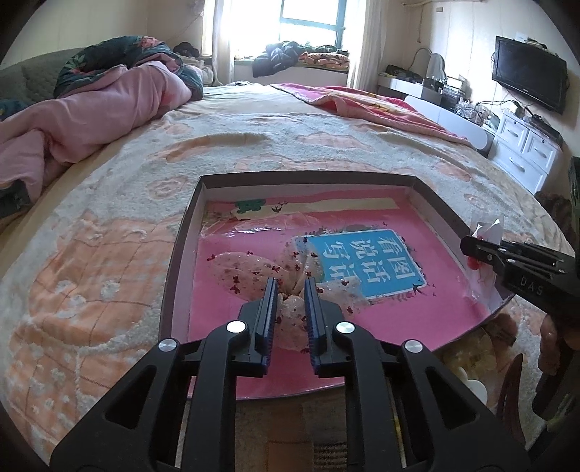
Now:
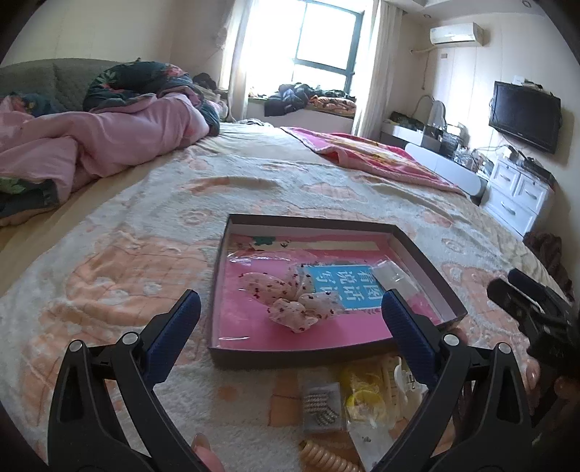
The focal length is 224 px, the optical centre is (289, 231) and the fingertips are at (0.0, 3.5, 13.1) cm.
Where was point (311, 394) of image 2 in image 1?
[325, 445]
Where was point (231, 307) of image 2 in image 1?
[203, 307]
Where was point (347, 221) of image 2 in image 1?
[355, 172]
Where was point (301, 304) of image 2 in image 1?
[304, 300]
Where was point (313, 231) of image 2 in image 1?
[313, 188]
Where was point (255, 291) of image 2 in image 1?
[233, 281]
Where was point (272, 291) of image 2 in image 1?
[259, 281]
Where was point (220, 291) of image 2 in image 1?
[187, 284]
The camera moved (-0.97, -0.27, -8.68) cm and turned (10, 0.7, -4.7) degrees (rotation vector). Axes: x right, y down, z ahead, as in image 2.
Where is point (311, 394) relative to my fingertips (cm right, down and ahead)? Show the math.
In image 1: (325, 445)
Lens distortion: too large to triangulate
Depth by eye ≈ 14.0 cm
Right of the camera ≈ 1.8 cm
Down from the camera ≈ 12.7 cm
From the fingertips = (right, down, depth) − fingertips = (1.8, 12.7, 14.0) − (0.0, 3.5, 13.1) = (1.8, 9.2, 0.9) cm
Between the fingers? no
